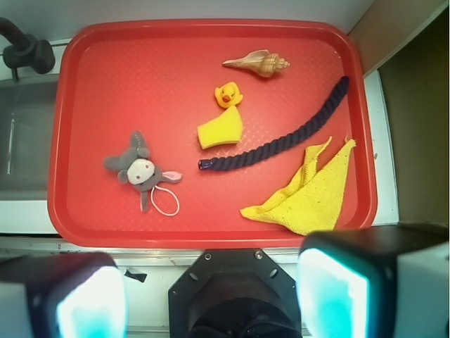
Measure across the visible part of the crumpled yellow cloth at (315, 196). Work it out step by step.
Actual size ≈ 7.6 cm
Opposite edges: (294, 174), (337, 219)
Size in pixels = √((337 - 294)² + (219 - 174)²) = 62 px
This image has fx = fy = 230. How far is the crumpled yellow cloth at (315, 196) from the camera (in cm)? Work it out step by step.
Depth = focal length × actual size / size in pixels = 230 × 7.6 / 62 = 28.2 cm
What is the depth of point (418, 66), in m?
0.265
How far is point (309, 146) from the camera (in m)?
0.307
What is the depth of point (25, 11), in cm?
27.5
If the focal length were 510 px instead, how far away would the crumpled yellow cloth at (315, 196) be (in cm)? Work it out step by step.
Depth = focal length × actual size / size in pixels = 510 × 7.6 / 62 = 62.5 cm
